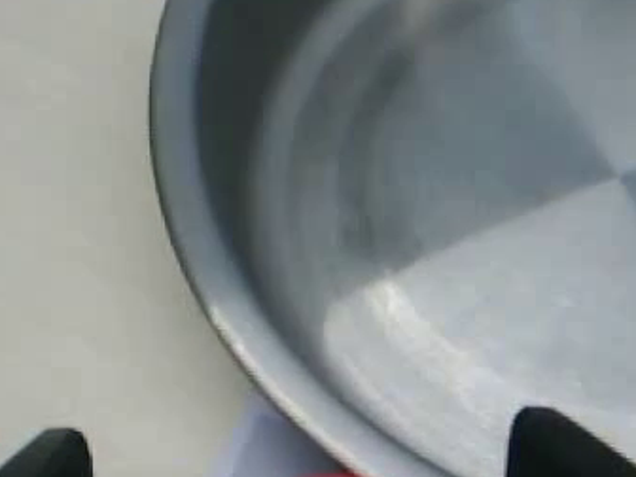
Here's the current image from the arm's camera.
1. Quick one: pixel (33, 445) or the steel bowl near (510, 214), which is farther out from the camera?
That's the steel bowl near (510, 214).
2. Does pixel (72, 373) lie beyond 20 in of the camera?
Nope.
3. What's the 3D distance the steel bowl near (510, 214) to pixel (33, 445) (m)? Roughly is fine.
About 0.12 m, straight-line.
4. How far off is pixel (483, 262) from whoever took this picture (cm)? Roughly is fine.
That's 20 cm.
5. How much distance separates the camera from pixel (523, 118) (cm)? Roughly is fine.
Roughly 21 cm.
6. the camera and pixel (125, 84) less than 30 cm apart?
Yep.
